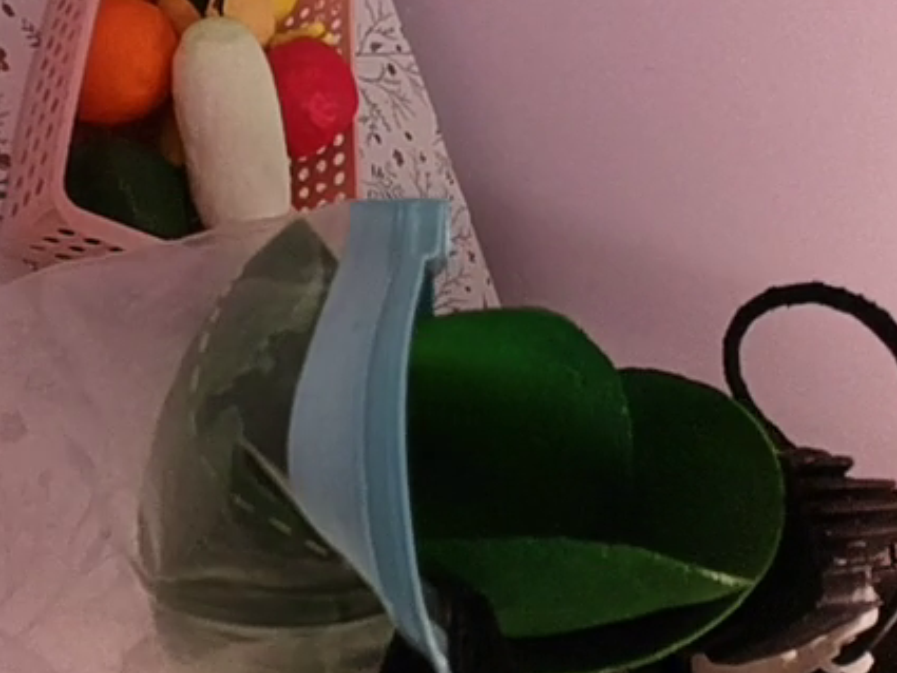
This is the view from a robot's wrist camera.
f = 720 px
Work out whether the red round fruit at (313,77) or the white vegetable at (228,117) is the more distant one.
The red round fruit.
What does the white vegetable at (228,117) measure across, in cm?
Approx. 5.3 cm.
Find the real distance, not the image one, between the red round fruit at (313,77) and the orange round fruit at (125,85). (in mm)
Approx. 120 mm.
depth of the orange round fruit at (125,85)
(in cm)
Approx. 34.3 cm.
